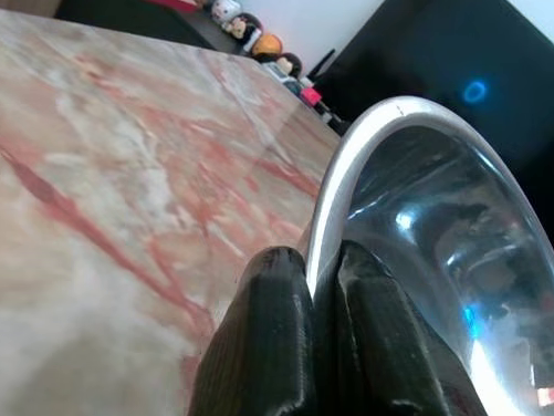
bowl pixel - <471, 297>
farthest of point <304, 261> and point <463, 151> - point <463, 151>
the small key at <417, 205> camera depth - not in the image
